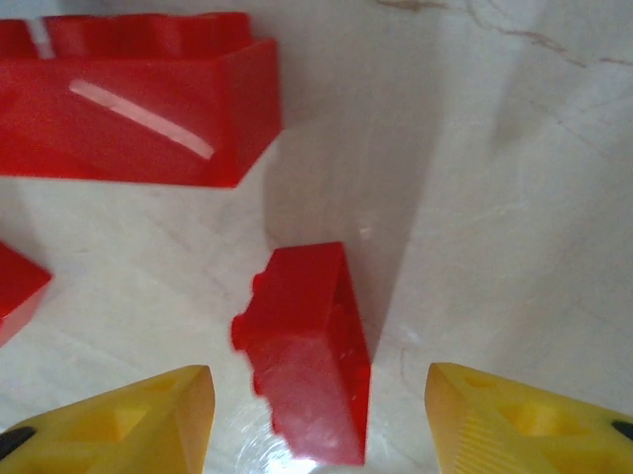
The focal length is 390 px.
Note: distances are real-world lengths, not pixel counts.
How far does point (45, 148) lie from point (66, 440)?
47mm

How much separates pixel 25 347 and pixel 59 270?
0.05 m

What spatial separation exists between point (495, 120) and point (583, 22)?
0.067 feet

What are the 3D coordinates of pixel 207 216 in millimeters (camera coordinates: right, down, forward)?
(-28, -6, 103)

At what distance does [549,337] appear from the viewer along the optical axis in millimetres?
105

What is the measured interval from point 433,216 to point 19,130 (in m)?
0.08

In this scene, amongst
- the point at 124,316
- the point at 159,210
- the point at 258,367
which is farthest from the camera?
the point at 124,316

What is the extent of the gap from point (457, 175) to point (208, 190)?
60mm

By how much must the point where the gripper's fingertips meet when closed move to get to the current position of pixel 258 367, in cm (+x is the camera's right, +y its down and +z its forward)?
(-1.3, -0.7, -1.0)

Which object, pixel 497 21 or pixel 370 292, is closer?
pixel 497 21

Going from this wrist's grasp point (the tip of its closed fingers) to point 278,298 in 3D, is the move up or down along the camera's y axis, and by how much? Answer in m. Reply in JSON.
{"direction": "up", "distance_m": 0.022}

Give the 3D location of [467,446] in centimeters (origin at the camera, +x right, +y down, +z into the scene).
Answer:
(2.8, 3.8, 7.0)

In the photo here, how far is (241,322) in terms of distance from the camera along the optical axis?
83 millimetres

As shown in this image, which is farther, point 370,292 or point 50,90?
point 370,292

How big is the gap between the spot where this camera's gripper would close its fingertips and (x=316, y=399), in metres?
0.007

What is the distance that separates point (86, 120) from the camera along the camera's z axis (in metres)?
0.06

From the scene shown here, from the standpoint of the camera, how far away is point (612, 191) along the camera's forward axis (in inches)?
3.21

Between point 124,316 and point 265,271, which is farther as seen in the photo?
point 124,316

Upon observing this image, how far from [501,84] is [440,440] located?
0.246ft

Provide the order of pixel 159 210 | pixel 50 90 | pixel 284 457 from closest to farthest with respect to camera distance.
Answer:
pixel 50 90
pixel 159 210
pixel 284 457

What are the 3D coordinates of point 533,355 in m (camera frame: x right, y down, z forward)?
(0.063, 0.033, 0.109)

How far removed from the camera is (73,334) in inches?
5.54

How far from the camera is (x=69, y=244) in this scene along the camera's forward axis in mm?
117

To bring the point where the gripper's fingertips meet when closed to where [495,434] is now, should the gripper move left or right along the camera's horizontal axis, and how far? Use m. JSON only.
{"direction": "right", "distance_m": 0.027}

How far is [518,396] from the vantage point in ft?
0.23

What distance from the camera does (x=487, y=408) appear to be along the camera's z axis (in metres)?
0.07

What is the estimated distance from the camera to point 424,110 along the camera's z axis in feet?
0.26
